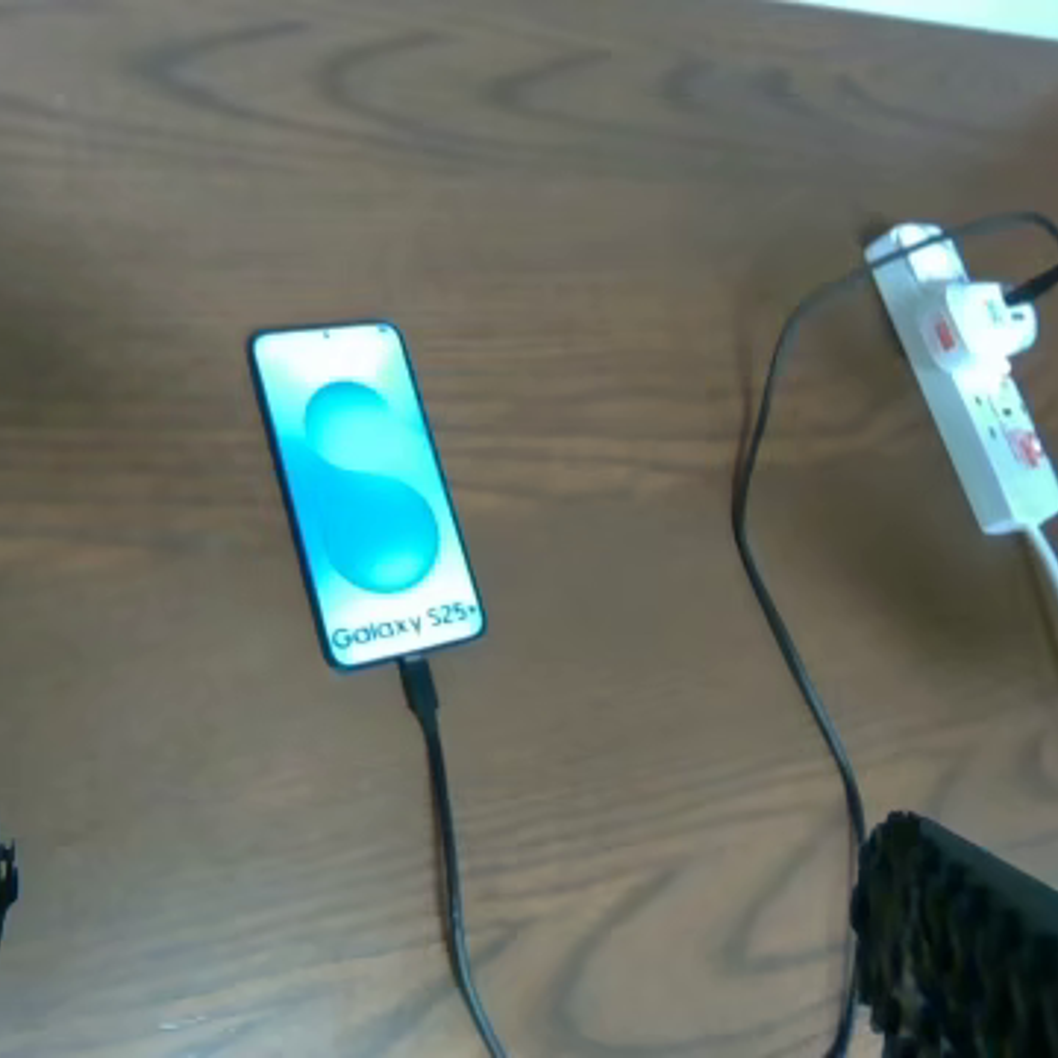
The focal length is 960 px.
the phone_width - 7 cm
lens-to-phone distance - 42 cm
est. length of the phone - 16 cm
